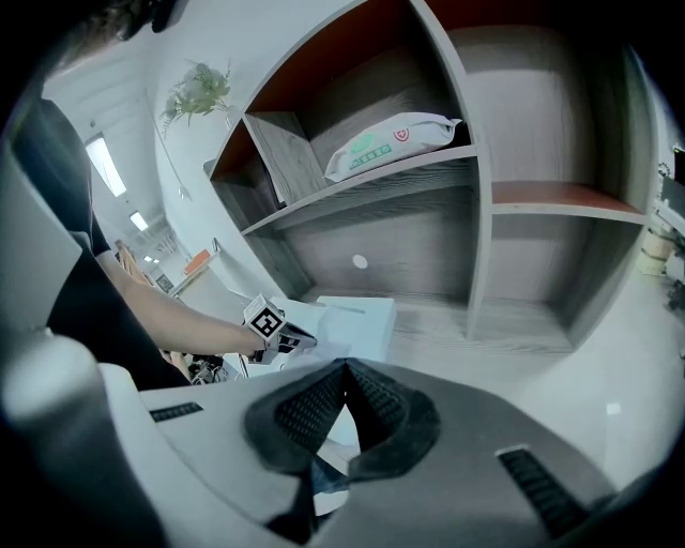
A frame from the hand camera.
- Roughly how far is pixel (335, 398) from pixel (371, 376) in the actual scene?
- 0.031 m
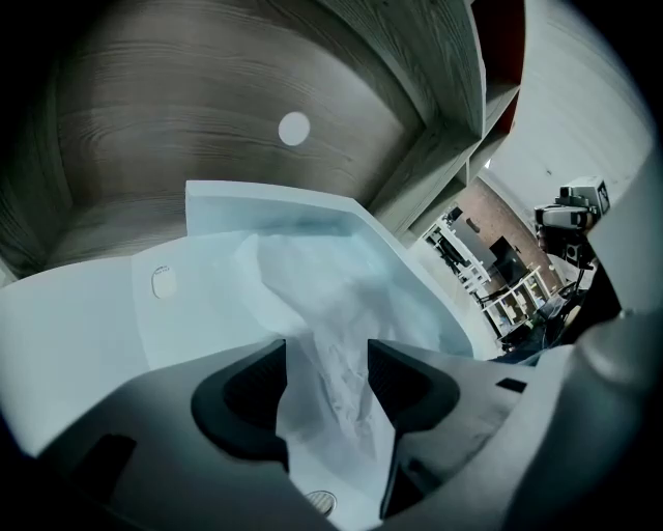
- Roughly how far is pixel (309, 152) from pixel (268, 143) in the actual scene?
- 0.070 m
